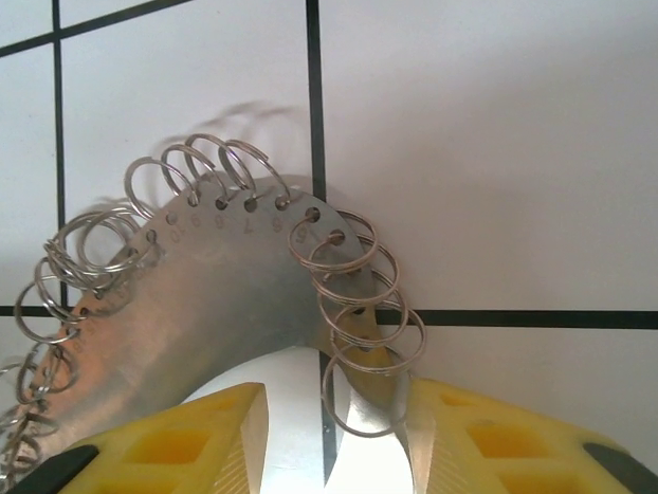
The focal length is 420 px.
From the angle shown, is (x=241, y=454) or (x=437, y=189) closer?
(x=241, y=454)

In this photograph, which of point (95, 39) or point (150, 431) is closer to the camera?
point (150, 431)

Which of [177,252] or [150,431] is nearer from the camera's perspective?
[150,431]

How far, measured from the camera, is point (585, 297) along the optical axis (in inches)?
3.68

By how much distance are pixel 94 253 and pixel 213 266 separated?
0.051 metres

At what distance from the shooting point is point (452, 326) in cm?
10.3

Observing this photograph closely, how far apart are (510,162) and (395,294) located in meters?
0.042

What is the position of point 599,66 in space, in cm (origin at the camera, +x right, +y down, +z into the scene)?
(6.0, -4.0, 9.3)

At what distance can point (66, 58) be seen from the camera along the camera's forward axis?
0.488 ft

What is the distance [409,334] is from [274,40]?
0.091 metres

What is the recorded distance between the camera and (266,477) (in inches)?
4.72

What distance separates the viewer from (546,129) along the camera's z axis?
9.6 cm

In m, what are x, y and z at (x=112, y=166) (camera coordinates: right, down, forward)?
(-0.073, -0.027, 0.141)

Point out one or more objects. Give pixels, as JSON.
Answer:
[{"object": "keyring", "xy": [243, 183]}]

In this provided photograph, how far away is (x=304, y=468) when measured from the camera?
0.380 ft

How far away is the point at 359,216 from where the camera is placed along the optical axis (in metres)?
0.111

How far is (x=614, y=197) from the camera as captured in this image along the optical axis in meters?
0.092

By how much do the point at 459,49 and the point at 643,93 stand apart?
4.1 cm
